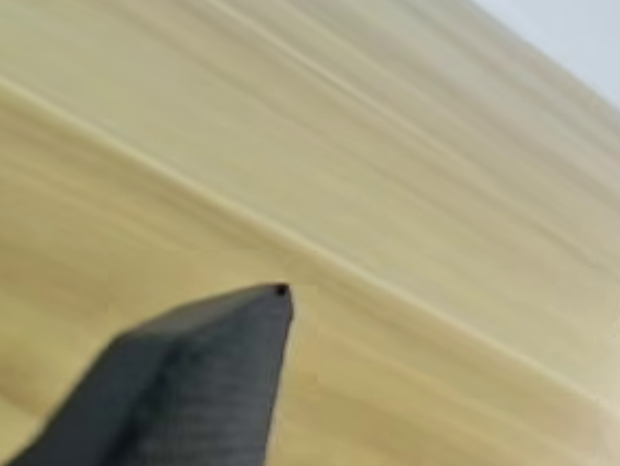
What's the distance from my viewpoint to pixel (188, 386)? 7.0 centimeters
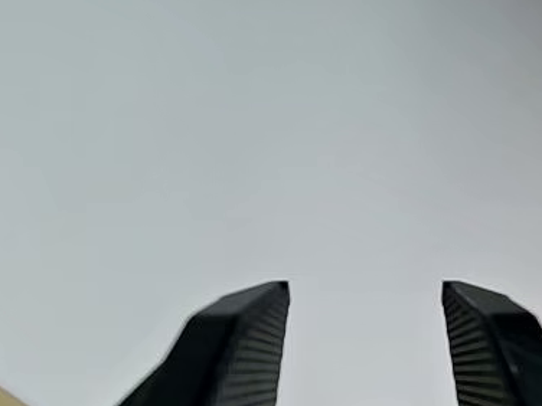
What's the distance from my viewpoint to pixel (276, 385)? 8.5 centimeters
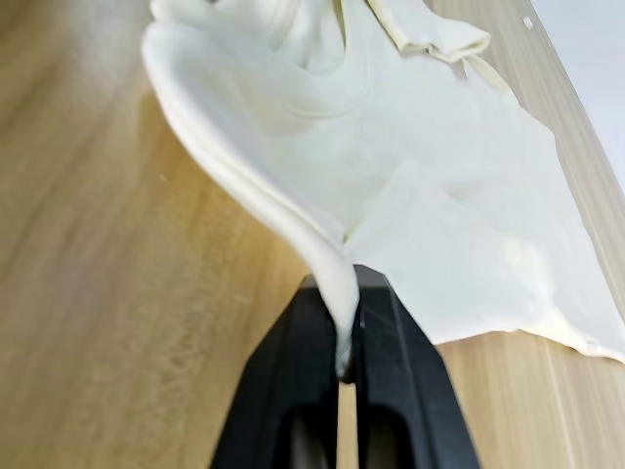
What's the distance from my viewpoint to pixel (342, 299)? 6.8 centimeters
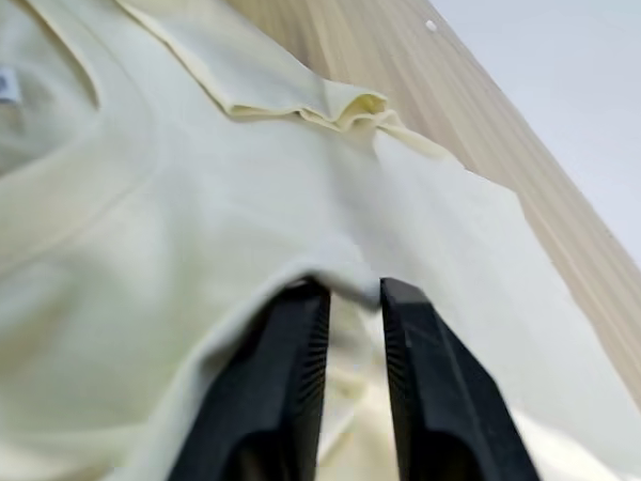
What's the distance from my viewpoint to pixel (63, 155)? 13.5 centimeters
